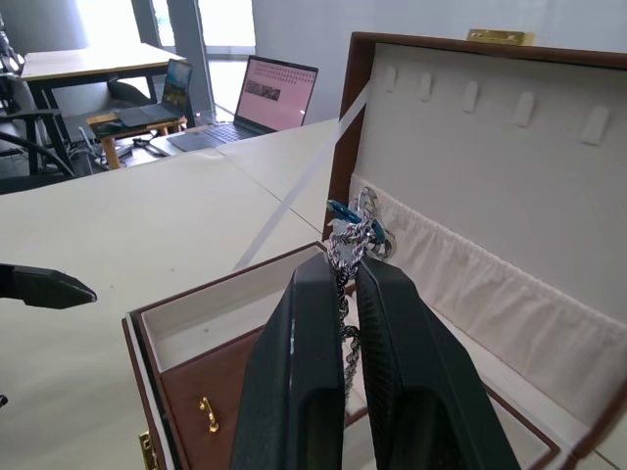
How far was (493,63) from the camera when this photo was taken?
20.5 centimetres

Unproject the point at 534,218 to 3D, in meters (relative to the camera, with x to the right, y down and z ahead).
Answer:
(0.117, -0.009, 0.198)

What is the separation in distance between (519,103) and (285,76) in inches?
37.91

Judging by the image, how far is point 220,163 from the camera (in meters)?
0.639

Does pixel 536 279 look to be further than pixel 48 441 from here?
No

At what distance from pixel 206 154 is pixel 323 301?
65.0 cm

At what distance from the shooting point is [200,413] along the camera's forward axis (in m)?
0.198

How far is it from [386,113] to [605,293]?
0.582ft

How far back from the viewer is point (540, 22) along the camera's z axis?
72.6 cm

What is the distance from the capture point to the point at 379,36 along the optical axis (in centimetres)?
26.2

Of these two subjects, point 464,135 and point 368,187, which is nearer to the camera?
point 464,135

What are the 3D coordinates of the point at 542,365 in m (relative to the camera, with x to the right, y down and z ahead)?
(0.124, 0.070, 0.202)

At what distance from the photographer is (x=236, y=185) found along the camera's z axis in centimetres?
56.3

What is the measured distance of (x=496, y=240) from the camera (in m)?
0.218

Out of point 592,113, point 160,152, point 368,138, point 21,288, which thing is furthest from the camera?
point 160,152

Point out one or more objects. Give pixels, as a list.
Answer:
- silver chain (346,256)

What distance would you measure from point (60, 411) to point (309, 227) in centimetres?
28.8

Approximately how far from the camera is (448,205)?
24.5 cm
